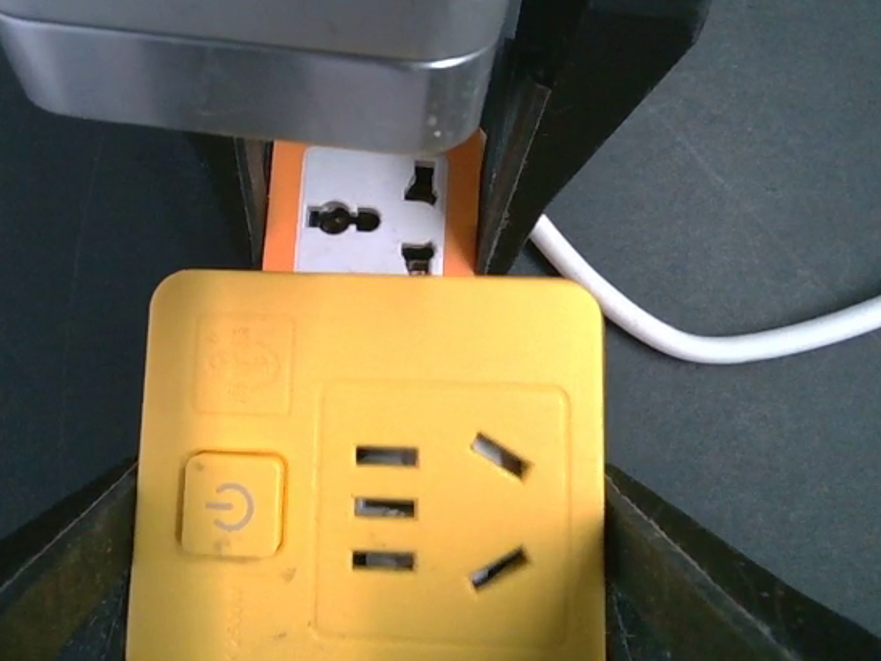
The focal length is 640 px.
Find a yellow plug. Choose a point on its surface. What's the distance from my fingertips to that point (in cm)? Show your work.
Where the fingertips would meet: at (371, 497), depth ≈ 9.6 cm
Yellow plug: at (371, 484), depth ≈ 8.0 cm
Ahead = object depth − fingertip depth = 8.0 − 9.6 = -1.6 cm
Right of the fingertips ≈ 0.0 cm
Down from the fingertips ≈ -0.7 cm
Distance = √(ahead² + right² + down²) = √((-1.6)² + 0.0² + (-0.7)²) = 1.7 cm
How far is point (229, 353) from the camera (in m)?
0.082
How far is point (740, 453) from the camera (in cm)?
16.3
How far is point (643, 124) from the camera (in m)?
0.176
